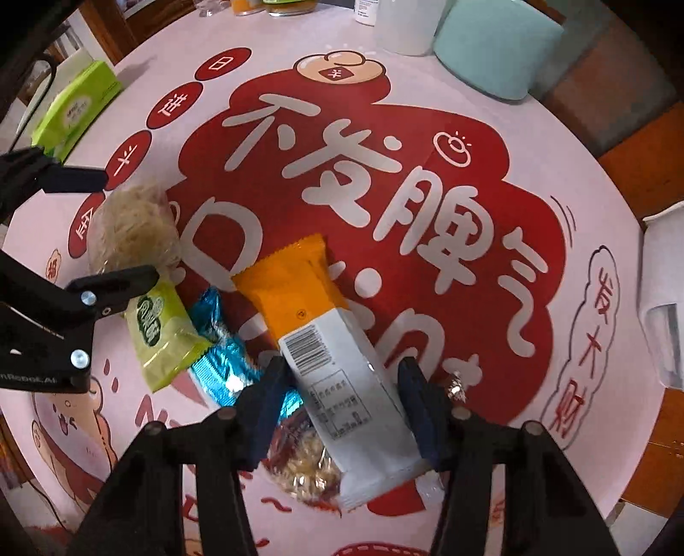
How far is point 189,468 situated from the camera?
126 millimetres

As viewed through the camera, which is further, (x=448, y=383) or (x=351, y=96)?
(x=351, y=96)

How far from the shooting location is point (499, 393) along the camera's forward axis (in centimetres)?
14.3

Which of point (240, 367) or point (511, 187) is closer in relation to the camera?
point (240, 367)

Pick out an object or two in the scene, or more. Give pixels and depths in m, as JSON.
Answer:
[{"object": "blue packet", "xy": [221, 350], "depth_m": 0.119}, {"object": "green packet", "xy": [165, 333], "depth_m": 0.107}, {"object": "orange-and-white bar", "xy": [324, 342], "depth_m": 0.109}]

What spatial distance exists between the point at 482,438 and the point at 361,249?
0.376 feet

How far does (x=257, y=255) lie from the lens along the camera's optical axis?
144mm

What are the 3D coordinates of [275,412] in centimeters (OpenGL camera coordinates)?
(-2.6, -4.5, -9.1)

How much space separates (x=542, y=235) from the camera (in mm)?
158

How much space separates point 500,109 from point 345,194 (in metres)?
0.197

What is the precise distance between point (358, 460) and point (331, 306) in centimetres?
6.8

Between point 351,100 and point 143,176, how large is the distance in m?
0.174

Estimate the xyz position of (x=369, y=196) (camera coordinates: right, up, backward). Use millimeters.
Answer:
(16, 60, -152)

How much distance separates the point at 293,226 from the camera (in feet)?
0.482

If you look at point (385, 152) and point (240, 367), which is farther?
point (385, 152)

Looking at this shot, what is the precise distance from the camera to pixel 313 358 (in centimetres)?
10.7

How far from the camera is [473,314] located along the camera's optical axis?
148 mm

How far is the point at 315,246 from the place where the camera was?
14.1 centimetres
